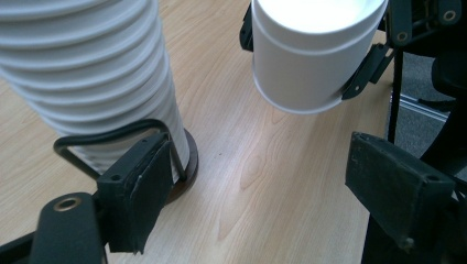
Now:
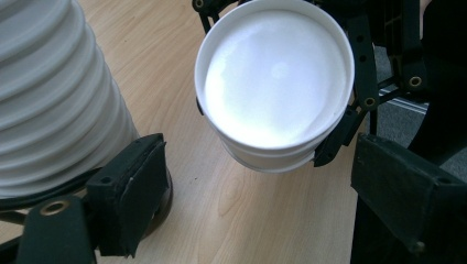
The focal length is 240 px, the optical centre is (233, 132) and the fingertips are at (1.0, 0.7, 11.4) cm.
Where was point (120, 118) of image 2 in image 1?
[167, 81]
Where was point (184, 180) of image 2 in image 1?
[209, 155]
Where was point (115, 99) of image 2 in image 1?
[164, 64]
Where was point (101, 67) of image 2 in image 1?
[159, 33]
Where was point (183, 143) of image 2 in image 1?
[209, 122]
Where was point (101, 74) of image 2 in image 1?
[158, 40]
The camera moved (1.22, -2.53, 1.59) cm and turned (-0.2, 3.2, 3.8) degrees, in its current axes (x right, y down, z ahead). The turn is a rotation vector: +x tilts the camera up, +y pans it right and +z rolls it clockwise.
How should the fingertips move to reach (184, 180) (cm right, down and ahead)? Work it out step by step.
In image 1: (209, 155)
Lens distortion: small
With the camera's turn undone = (209, 155) rotated by (0.2, -3.2, -3.8) degrees = (197, 156)
Shift in y = 156 − 180 = -24 px
Pixels from centre = 156 − 132 = 24 px
Depth = (focal length × move down − pixels from centre × move ahead) ÷ shift = (240 × (-2.53) − 24 × 1.59) ÷ (-24) = (-607.2 − 38.16) ÷ (-24) = -645.36 ÷ (-24) = 26.9 cm
Right of the camera = (x − centre x) × depth ÷ focal length = (184 − 233) × 26.9 ÷ 240 = -5.5 cm
Down from the camera = (y − centre y) × depth ÷ focal length = (180 − 132) × 26.9 ÷ 240 = 5.4 cm
Offset = (right, down, depth) − fingertips = (-5.5, 5.4, 26.9) − (1.0, 0.7, 11.4) = (-6.5, 4.7, 15.5) cm
Between the fingers? no
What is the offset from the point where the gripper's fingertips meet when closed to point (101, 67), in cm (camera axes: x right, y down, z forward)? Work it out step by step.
In image 1: (159, 33)
Lens distortion: small
With the camera's turn undone = (159, 33) rotated by (0.2, -3.2, -3.8) degrees = (137, 36)
Shift in x = 137 − 101 = 36 px
Pixels from centre = 137 − 233 = -96 px
Depth = (focal length × move right − pixels from centre × move ahead) ÷ shift = (240 × 1.22 − (-96) × 1.59) ÷ 36 = (292.8 − (-152.64)) ÷ 36 = 445.44 ÷ 36 = 12.4 cm
Right of the camera = (x − centre x) × depth ÷ focal length = (101 − 233) × 12.4 ÷ 240 = -6.8 cm
Down from the camera = (y − centre y) × depth ÷ focal length = (67 − 132) × 12.4 ÷ 240 = -3.4 cm
Offset = (right, down, depth) − fingertips = (-6.8, -3.4, 12.4) − (1.0, 0.7, 11.4) = (-7.8, -4.1, 1.0) cm
Between the fingers? no
